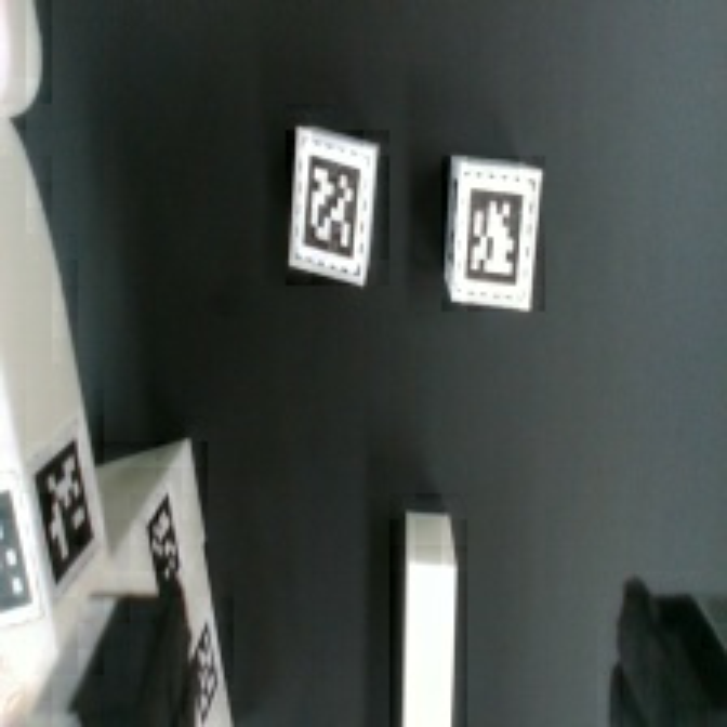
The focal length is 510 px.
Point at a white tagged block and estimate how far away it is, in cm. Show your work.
Pixel: (335, 186)
Edge pixels: (294, 203), (372, 209)
Size in the image = sqrt((372 - 294)**2 + (209 - 203)**2) = 78 px
Real size ~ 3.1 cm
Depth = focal length * real size / size in the image = 510 * 3.1 / 78 = 20.3 cm
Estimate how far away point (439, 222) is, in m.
0.230
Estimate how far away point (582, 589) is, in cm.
25.0
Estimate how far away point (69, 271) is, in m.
0.239
